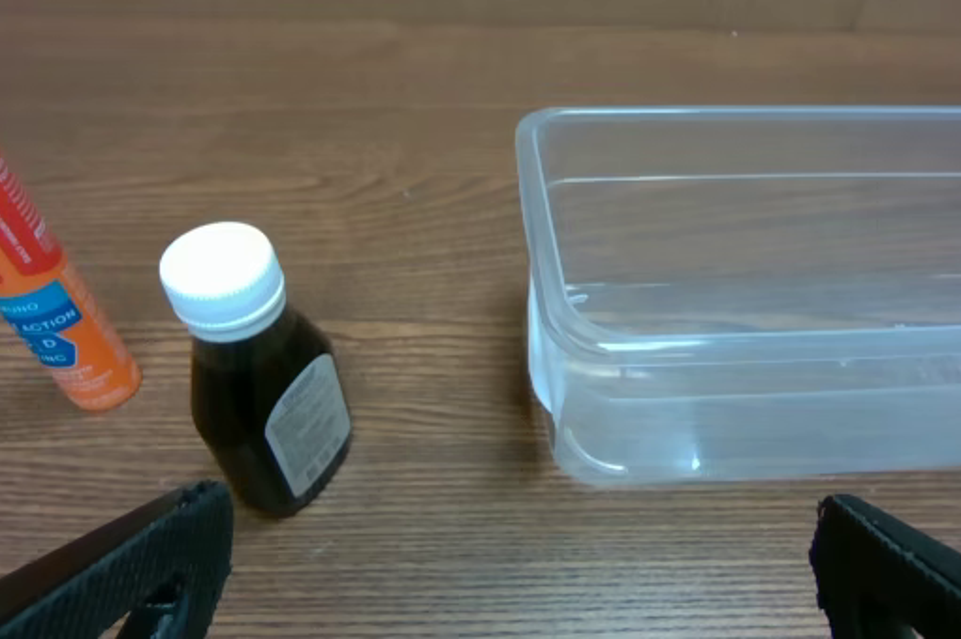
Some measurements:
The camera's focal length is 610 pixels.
What's the as-the-crow-flies distance from the white cap near 220,269 to the dark bottle near 269,410? [centimetres]
About 5 cm apart.

Hey, how wide's the dark bottle? [centimetres]
Maybe 4 cm.

How far into the scene is the dark bottle, counting from the camera? [centimetres]
It's roughly 19 cm from the lens.

